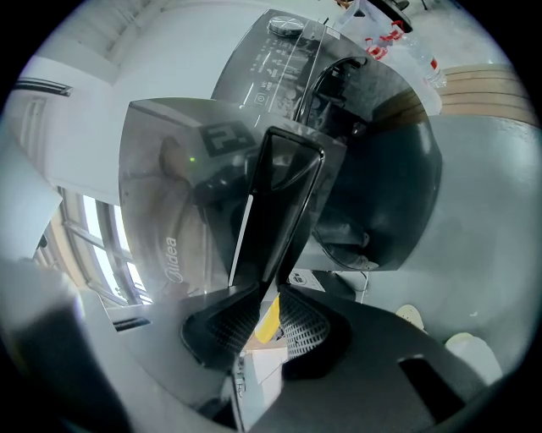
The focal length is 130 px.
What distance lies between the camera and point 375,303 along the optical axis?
20.20 inches

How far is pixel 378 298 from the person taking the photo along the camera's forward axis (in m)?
0.506

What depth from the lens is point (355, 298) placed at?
0.623 m

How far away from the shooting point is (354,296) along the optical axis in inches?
24.62

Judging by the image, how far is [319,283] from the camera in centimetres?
67.3

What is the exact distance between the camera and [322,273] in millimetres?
795

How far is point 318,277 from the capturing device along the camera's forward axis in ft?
2.447

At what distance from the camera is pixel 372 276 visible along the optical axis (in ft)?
1.880
